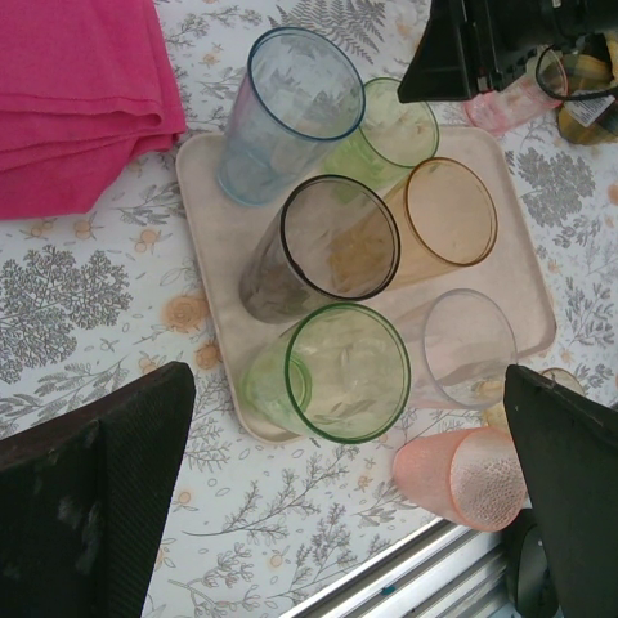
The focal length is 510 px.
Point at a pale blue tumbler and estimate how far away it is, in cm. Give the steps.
Position in the image: (300, 99)
Opposite edges: (270, 201), (321, 36)
Apparent size = √((321 - 270)² + (201 - 36)²) = 173 px
True size ≈ 13.0 cm
Depth = focal length × true size / apparent size = 510 × 13.0 / 173 = 38.3 cm
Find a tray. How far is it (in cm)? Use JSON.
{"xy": [225, 228], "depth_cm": 42.9}
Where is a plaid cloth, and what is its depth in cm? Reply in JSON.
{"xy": [595, 70], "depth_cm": 62.1}
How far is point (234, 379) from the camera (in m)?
0.404
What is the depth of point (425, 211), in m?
0.362
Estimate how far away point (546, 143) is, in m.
0.657
